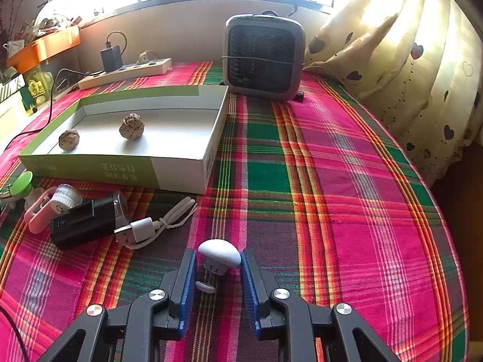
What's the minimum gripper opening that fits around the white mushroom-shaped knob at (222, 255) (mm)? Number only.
19
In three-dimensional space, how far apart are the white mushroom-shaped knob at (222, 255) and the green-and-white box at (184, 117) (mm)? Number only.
192
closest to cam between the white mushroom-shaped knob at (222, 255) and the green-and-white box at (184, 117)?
white mushroom-shaped knob
